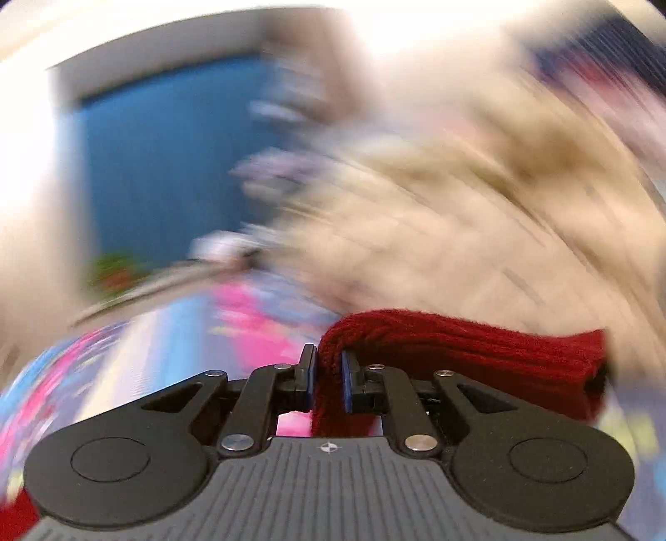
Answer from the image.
In the real scene, the spot at pixel (77, 158) and the spot at pixel (309, 33) are separated by 7 ft, point to point.
In camera coordinates, the spot at pixel (542, 330) has a depth of 1 ft.
Looking through the camera, the spot at pixel (184, 81) is about 7 ft away.
